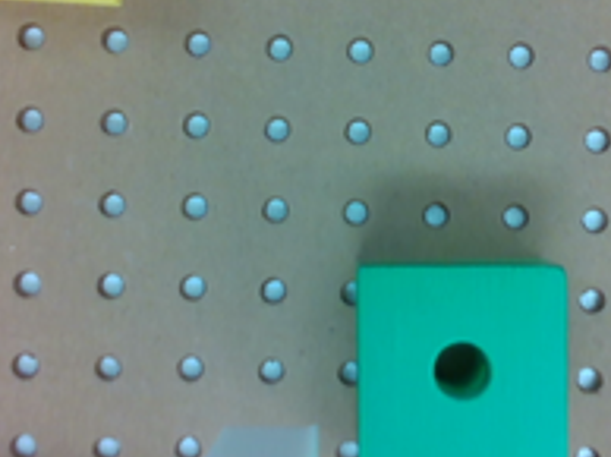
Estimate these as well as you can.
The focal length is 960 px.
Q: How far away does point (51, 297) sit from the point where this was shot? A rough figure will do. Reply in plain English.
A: 12 in.
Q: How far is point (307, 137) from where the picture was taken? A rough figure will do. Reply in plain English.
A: 12 in.
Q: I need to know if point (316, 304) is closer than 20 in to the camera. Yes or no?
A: Yes
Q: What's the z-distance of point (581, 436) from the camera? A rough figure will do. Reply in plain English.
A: It's about 12 in away.
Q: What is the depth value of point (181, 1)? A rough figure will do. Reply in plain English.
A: It's about 12 in away.
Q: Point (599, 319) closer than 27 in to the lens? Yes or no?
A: Yes
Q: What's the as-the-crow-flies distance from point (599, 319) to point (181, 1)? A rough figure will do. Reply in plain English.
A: I'd say 7 in.
